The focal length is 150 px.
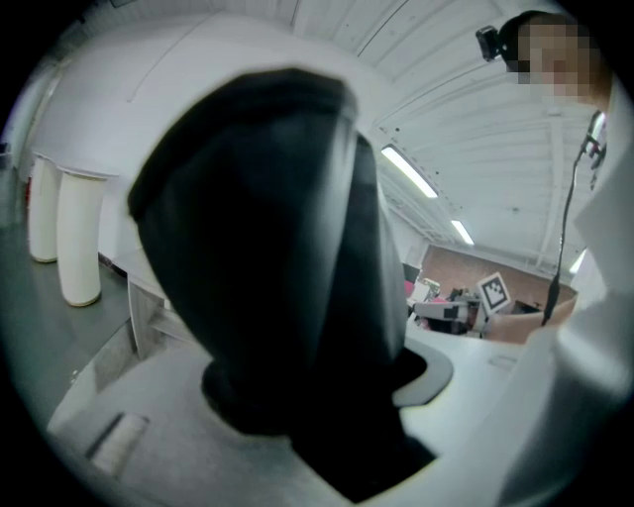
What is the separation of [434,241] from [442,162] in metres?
3.845

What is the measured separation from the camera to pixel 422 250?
16.133ft

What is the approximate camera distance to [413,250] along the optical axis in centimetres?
476.3

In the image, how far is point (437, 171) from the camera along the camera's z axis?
2.012m

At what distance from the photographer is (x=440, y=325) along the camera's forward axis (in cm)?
25.1

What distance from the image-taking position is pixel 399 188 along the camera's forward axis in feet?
9.846

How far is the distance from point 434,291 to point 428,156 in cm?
221.6

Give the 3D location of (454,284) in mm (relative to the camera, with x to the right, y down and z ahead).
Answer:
(4254, 1046, 3843)

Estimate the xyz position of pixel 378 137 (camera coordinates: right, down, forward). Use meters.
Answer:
(0.849, -1.733, 1.836)

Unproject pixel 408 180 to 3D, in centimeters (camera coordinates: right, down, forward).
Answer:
(181.7, -151.2, 271.5)

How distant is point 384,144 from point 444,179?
4.268 ft

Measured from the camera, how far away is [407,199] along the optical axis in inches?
128.98

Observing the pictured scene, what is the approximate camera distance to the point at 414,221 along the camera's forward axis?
14.628 feet

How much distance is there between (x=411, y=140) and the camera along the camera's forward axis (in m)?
1.677

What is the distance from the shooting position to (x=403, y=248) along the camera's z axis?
465.3 cm

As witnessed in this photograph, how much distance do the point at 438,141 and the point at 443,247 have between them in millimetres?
4315
